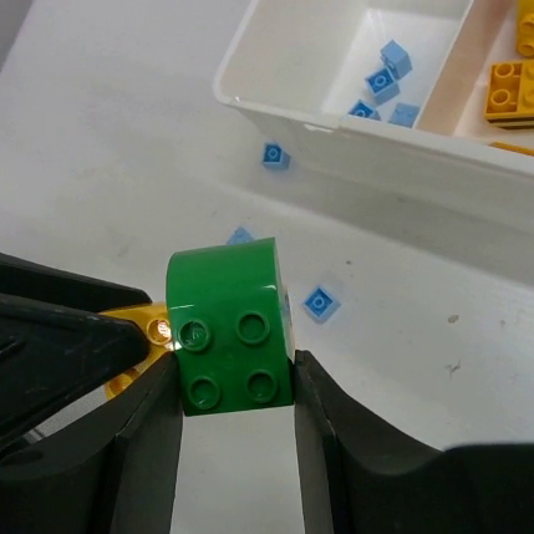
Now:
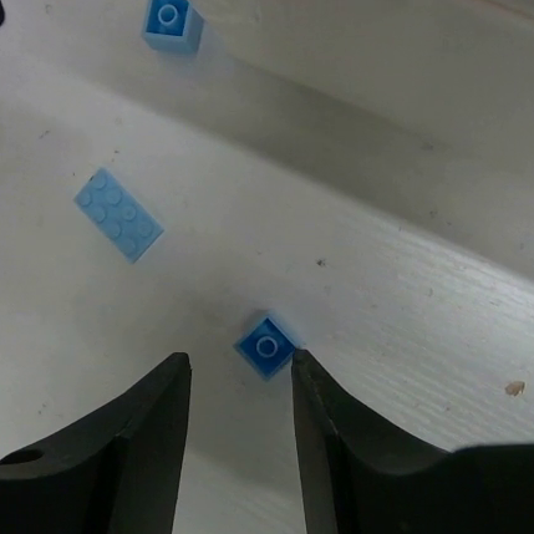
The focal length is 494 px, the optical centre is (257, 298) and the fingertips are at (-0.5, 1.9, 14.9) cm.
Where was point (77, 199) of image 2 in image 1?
[228, 242]
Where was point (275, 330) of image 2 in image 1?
[323, 294]
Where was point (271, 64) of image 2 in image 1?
[325, 170]
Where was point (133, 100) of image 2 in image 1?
[257, 193]
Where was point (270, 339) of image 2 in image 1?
[320, 298]
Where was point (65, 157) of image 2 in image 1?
[223, 223]
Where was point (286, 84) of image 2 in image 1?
[331, 178]
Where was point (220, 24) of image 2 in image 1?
[298, 155]
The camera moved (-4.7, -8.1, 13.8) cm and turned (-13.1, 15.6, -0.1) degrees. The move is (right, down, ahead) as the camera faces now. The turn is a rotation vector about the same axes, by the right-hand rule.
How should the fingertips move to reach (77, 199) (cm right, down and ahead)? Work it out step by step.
In image 1: (228, 242)
Lens distortion: small
Without the rotation = (228, 242) rotated by (13.1, -15.6, 0.1) degrees = (81, 115)
Shift in y = 115 - 199 = -84 px
Pixels from centre = 115 - 298 = -183 px
Depth = (focal length · move down - pixels from centre · move ahead) / shift = (494 · (-8.1) - (-183) · 13.8) / (-84) = (-4001.4 - (-2525.4)) / (-84) = -1476 / (-84) = 17.6 cm
Right of the camera = (x - centre x) · depth / focal length = (77 - 257) · 17.6 / 494 = -6.4 cm
Down from the camera = (y - centre y) · depth / focal length = (199 - 298) · 17.6 / 494 = -3.5 cm
From the fingertips = (right, down, depth) - fingertips = (-6.4, -3.5, 17.6) - (-0.5, 1.9, 14.9) = (-5.9, -5.4, 2.7) cm
Between the fingers? no
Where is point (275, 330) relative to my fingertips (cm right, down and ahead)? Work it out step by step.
In image 1: (323, 294)
Lens distortion: small
Without the rotation = (323, 294) rotated by (13.1, -15.6, 0.1) degrees = (187, 178)
Shift in y = 178 - 330 = -152 px
Pixels from centre = 178 - 298 = -120 px
Depth = (focal length · move down - pixels from centre · move ahead) / shift = (494 · (-8.1) - (-120) · 13.8) / (-152) = (-4001.4 - (-1656)) / (-152) = -2345.4 / (-152) = 15.4 cm
Right of the camera = (x - centre x) · depth / focal length = (275 - 257) · 15.4 / 494 = 0.6 cm
Down from the camera = (y - centre y) · depth / focal length = (330 - 298) · 15.4 / 494 = 1.0 cm
From the fingertips = (right, down, depth) - fingertips = (0.6, 1.0, 15.4) - (-0.5, 1.9, 14.9) = (1.1, -0.9, 0.5) cm
Between the fingers? maybe
